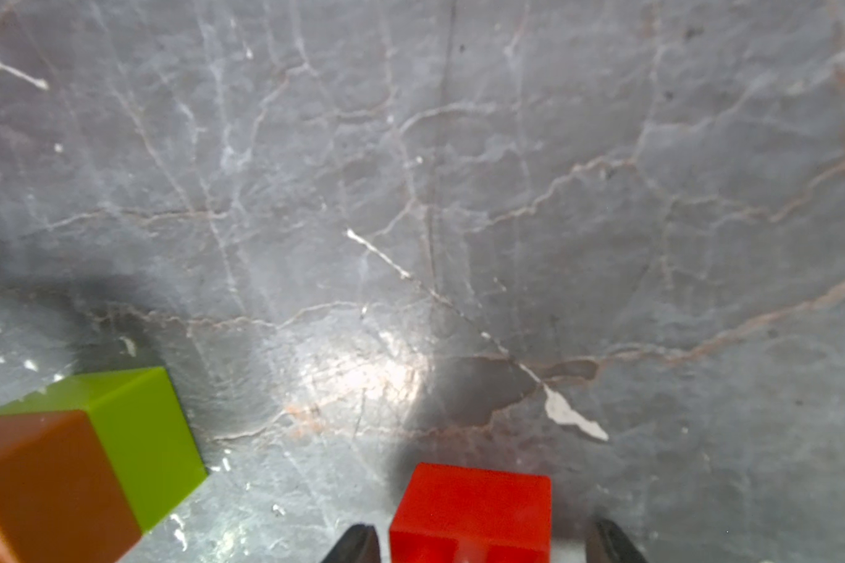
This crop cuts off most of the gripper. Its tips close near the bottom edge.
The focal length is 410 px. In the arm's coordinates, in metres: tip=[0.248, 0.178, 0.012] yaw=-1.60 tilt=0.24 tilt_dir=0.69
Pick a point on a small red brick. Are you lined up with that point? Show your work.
Small red brick: at (472, 546)
Spot straight below the gripper: (484, 543)
Offset right in the image ≈ 0.000 m
Offset up in the image ≈ 0.010 m
Image right, in the arm's axes = (cos(yaw), sin(yaw)) = (cos(-1.60), sin(-1.60)) = (-0.029, -1.000)
Image up, in the arm's axes = (-sin(yaw), cos(yaw)) = (1.000, -0.029)
Move = offset right * image right + offset up * image up = 0.000 * (-0.029, -1.000) + 0.010 * (1.000, -0.029) = (0.010, 0.000) m
Target = tip + move = (0.248, 0.178) + (0.010, 0.000) = (0.258, 0.178) m
Distance to move = sqrt(0.010^2 + 0.000^2) = 0.010 m
Lined up (within 0.02 m)? 0.010 < 0.02, so yes
